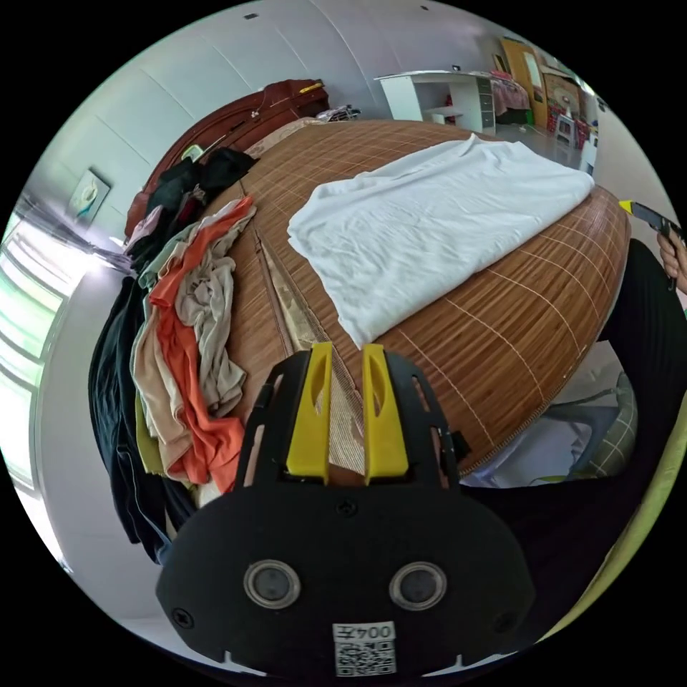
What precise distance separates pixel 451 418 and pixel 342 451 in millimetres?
97

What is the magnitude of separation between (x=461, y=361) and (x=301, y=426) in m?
0.146

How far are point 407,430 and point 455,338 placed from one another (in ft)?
0.428

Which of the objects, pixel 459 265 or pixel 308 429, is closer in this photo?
pixel 308 429

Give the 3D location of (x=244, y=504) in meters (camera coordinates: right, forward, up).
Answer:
(-0.029, 0.043, -0.044)

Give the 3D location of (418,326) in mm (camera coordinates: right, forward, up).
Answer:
(71, 191, 23)

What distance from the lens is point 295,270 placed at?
0.328 meters

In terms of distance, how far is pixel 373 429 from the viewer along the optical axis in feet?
0.242

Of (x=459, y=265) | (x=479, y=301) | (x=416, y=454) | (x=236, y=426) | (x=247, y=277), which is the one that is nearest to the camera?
(x=416, y=454)

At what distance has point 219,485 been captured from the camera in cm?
19.8

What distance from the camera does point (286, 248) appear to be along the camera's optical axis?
14.28 inches

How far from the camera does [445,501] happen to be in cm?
4.5

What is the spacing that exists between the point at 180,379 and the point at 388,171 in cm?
58.1

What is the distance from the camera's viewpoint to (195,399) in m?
0.240

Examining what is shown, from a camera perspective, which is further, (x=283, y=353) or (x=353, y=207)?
(x=353, y=207)

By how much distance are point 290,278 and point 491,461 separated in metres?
0.366

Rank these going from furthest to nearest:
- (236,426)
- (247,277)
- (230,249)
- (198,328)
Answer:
(230,249) → (247,277) → (198,328) → (236,426)

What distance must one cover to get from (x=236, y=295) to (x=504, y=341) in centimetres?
45.0

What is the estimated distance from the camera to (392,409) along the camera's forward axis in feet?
0.265

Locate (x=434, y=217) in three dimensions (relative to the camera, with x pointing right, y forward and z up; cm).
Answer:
(13.3, 25.3, 20.2)

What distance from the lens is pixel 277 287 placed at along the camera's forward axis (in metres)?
0.330

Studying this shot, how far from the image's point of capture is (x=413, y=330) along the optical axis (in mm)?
191

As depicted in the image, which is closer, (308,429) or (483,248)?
(308,429)
